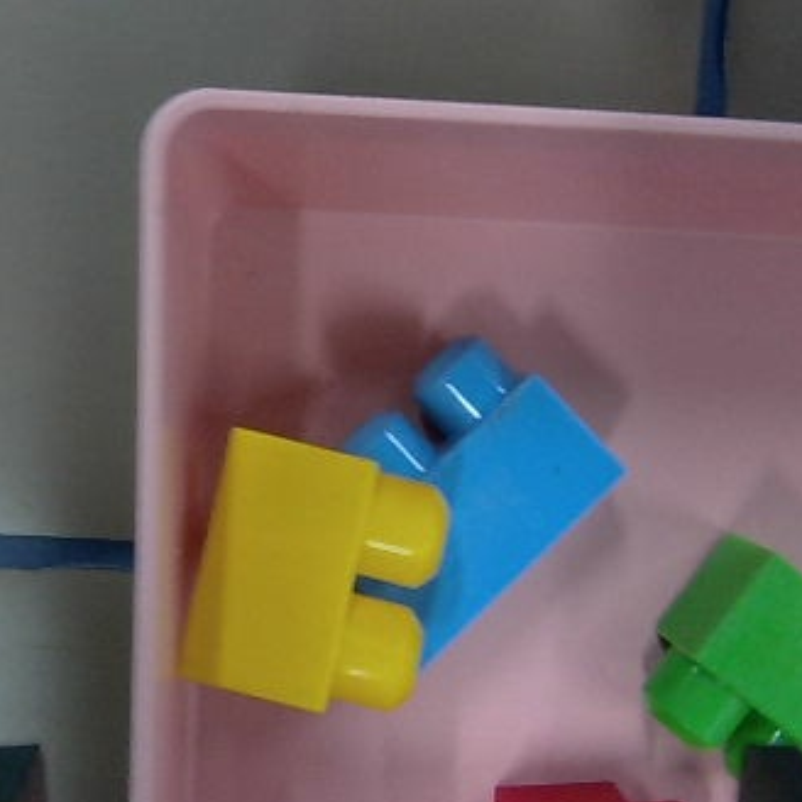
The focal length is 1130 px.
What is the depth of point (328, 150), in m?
0.27
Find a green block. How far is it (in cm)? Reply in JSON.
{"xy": [771, 661], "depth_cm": 31.3}
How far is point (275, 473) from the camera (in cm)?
27.7
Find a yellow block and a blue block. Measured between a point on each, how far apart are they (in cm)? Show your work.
Yellow block: pixel (309, 519), depth ≈ 27.7 cm
Blue block: pixel (514, 460), depth ≈ 30.9 cm
Difference across the image ≈ 5.7 cm
Depth difference = 30.9 − 27.7 = 3.2 cm
Distance = √(difference across the image² + depth difference²) = √(5.7² + 3.2²) = 6.5 cm
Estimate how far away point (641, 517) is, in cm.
34.8
